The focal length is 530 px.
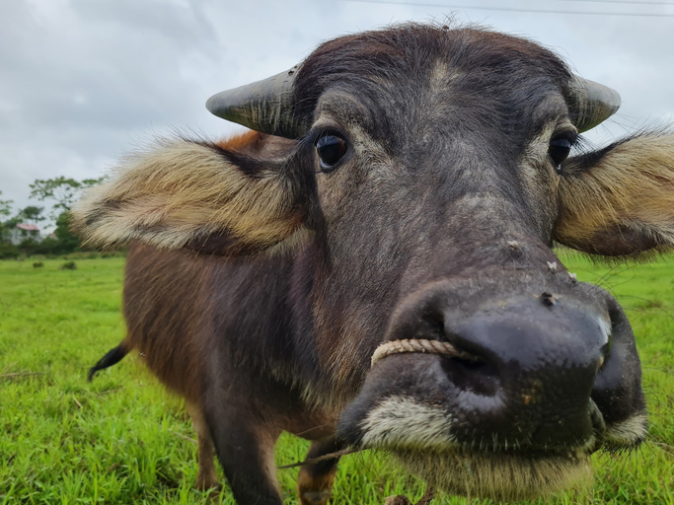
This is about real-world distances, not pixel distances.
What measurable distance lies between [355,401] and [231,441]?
167cm

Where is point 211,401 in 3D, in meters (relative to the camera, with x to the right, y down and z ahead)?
(-0.69, 0.83, 2.97)

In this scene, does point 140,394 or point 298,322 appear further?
point 140,394

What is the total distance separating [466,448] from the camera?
1.22m

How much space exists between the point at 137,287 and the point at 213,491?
5.57 feet

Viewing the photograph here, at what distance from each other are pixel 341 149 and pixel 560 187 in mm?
1114

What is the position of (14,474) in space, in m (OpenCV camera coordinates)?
(-2.06, 1.42, 3.45)

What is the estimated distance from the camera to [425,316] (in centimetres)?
130

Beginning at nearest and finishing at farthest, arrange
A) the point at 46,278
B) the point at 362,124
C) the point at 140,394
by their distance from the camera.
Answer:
1. the point at 362,124
2. the point at 140,394
3. the point at 46,278

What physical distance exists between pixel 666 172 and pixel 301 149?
5.79 feet

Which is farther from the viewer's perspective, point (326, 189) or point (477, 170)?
point (326, 189)

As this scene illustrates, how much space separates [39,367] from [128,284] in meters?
2.83

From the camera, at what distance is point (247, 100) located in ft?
8.97

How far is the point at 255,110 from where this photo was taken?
2.72 m

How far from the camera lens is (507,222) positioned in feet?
5.07

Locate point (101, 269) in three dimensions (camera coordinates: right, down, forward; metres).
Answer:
(-11.10, 0.81, 25.37)

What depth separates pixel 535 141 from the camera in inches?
80.7

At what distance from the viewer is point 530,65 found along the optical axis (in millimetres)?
2281

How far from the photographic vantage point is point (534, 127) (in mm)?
2039

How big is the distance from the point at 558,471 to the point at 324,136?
147cm

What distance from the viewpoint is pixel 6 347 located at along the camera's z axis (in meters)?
7.47

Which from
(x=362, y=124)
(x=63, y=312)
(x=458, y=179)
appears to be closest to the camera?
(x=458, y=179)

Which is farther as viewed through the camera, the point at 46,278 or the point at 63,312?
the point at 46,278
